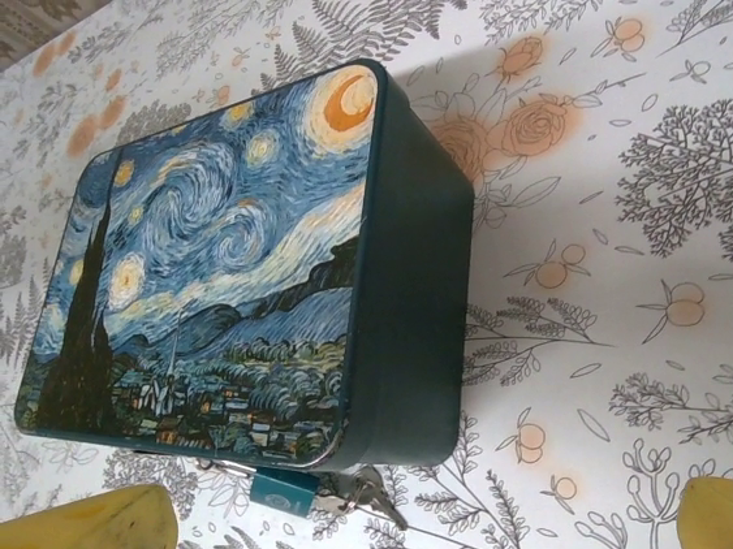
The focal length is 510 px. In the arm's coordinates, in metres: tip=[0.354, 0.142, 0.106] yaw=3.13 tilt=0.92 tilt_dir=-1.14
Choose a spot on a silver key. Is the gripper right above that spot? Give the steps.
Silver key: pixel (365, 495)
Where the gripper would land: (560, 502)
Gap right in the image ~ -0.078 m
Gap up in the image ~ 0.004 m
Image right, in the arm's axes = (cos(yaw), sin(yaw)) = (cos(3.13), sin(3.13)) = (-1.000, 0.012)
Image up, in the arm's axes = (-sin(yaw), cos(yaw)) = (-0.012, -1.000)
Move = gap right * image right + gap up * image up = -0.078 * (-1.000, 0.012) + 0.004 * (-0.012, -1.000) = (0.078, -0.005) m
New position = tip + move = (0.354, 0.142) + (0.078, -0.005) = (0.432, 0.137) m
Distance to move = sqrt(0.078**2 + (-0.005)**2) = 0.078 m
Lined up (within 0.02 m)? 0.078 >= 0.02, so no
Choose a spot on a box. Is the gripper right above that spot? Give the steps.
Box: pixel (221, 260)
Where the gripper would land: (560, 502)
Gap right in the image ~ -0.083 m
Gap up in the image ~ 0.078 m
Image right, in the arm's axes = (cos(yaw), sin(yaw)) = (cos(3.13), sin(3.13)) = (-1.000, 0.012)
Image up, in the arm's axes = (-sin(yaw), cos(yaw)) = (-0.012, -1.000)
Move = gap right * image right + gap up * image up = -0.083 * (-1.000, 0.012) + 0.078 * (-0.012, -1.000) = (0.082, -0.079) m
New position = tip + move = (0.354, 0.142) + (0.082, -0.079) = (0.436, 0.063) m
Distance to move = sqrt(0.082**2 + (-0.079)**2) = 0.114 m
Lined up (within 0.02 m)? 0.114 >= 0.02, so no
